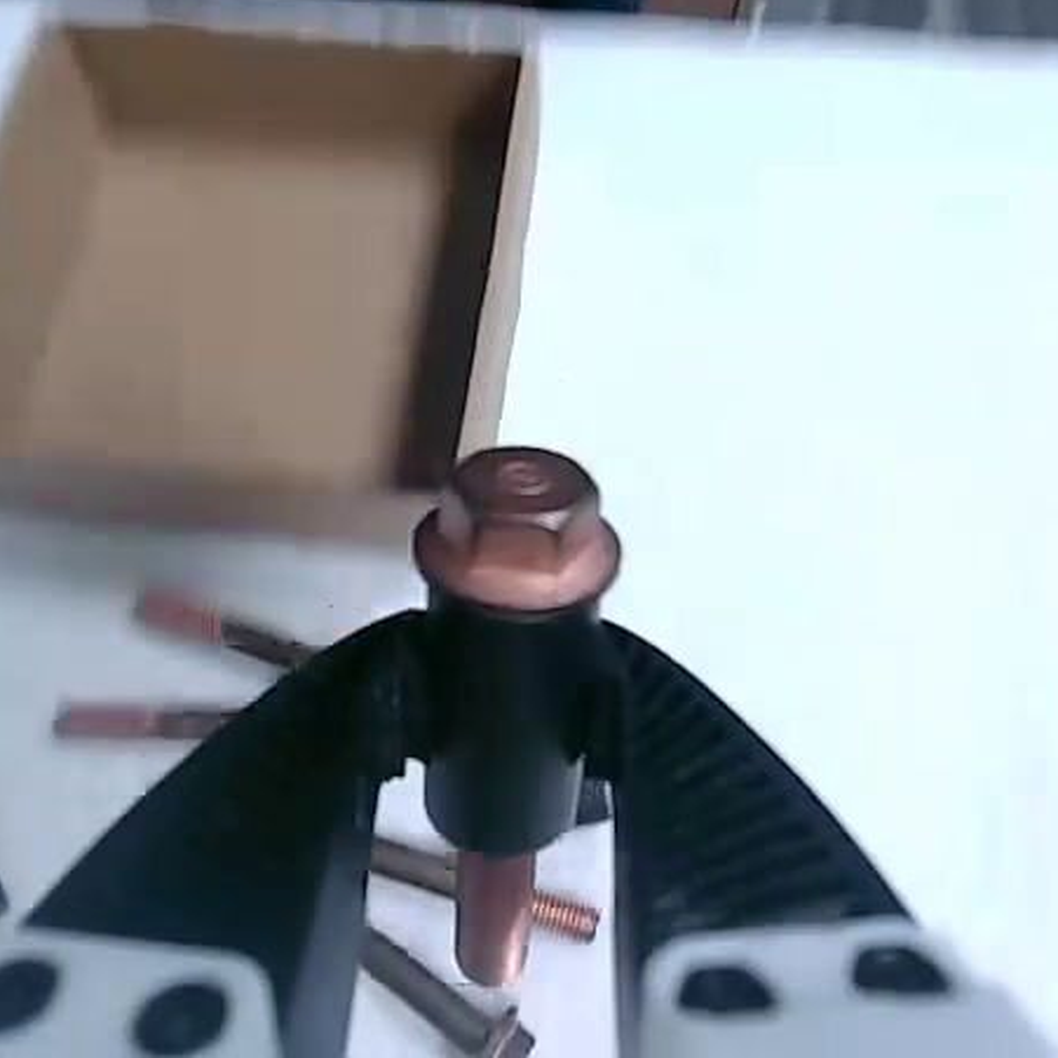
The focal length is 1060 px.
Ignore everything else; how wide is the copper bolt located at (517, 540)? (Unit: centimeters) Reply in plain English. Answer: The width across the copper bolt located at (517, 540) works out to 2.3 centimeters.
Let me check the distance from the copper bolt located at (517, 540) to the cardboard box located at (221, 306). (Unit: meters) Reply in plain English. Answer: The segment joining the copper bolt located at (517, 540) and the cardboard box located at (221, 306) has a length of 0.250 meters.
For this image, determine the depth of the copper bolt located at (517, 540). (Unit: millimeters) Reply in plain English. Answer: The copper bolt located at (517, 540) has a depth from the camera of 114 millimeters.
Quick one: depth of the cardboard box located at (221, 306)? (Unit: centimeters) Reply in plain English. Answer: The camera sees the cardboard box located at (221, 306) at a depth of 33.5 centimeters.
